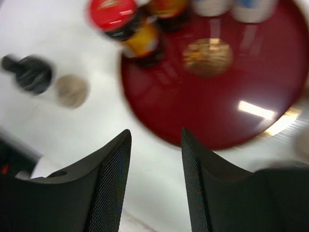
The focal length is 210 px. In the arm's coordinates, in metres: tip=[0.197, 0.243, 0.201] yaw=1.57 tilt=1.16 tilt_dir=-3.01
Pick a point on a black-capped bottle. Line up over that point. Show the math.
Black-capped bottle: pixel (28, 72)
Where the gripper would land: (195, 149)
Offset right in the image ~ -0.218 m
Offset up in the image ~ 0.108 m
Image right, in the arm's axes = (cos(yaw), sin(yaw)) = (cos(1.57), sin(1.57)) = (0.001, 1.000)
Image up, in the arm's axes = (-sin(yaw), cos(yaw)) = (-1.000, 0.001)
Move = offset right * image right + offset up * image up = -0.218 * (0.001, 1.000) + 0.108 * (-1.000, 0.001) = (-0.108, -0.218) m
New position = tip + move = (0.197, 0.243) + (-0.108, -0.218) = (0.089, 0.025) m
Length of the move = sqrt((-0.108)**2 + (-0.218)**2) = 0.243 m
Lined up before moving (within 0.02 m)? 0.243 >= 0.02, so no
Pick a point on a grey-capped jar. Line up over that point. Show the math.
Grey-capped jar: pixel (72, 90)
Where the gripper would land: (195, 149)
Offset right in the image ~ -0.216 m
Offset up in the image ~ 0.110 m
Image right, in the arm's axes = (cos(yaw), sin(yaw)) = (cos(1.57), sin(1.57)) = (0.001, 1.000)
Image up, in the arm's axes = (-sin(yaw), cos(yaw)) = (-1.000, 0.001)
Move = offset right * image right + offset up * image up = -0.216 * (0.001, 1.000) + 0.110 * (-1.000, 0.001) = (-0.110, -0.216) m
New position = tip + move = (0.197, 0.243) + (-0.110, -0.216) = (0.087, 0.027) m
Length of the move = sqrt((-0.110)**2 + (-0.216)**2) = 0.242 m
Lined up before moving (within 0.02 m)? 0.242 >= 0.02, so no
